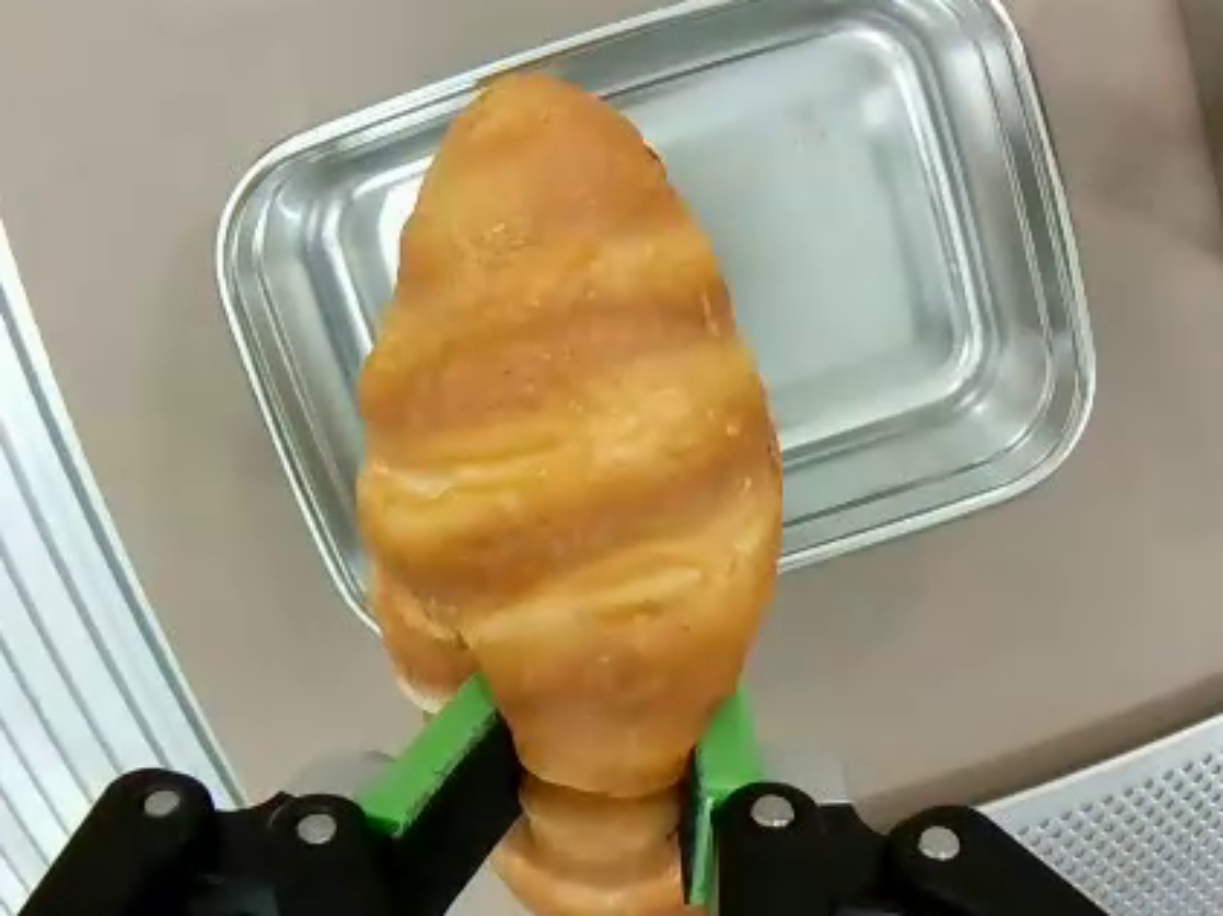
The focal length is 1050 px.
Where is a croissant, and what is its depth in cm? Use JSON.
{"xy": [569, 479], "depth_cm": 11.3}
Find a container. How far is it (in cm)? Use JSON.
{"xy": [839, 111], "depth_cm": 26.1}
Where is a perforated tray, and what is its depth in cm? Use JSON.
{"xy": [1207, 836], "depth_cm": 32.4}
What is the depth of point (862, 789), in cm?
31.8
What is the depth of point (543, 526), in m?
0.11
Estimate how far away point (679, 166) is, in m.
0.27
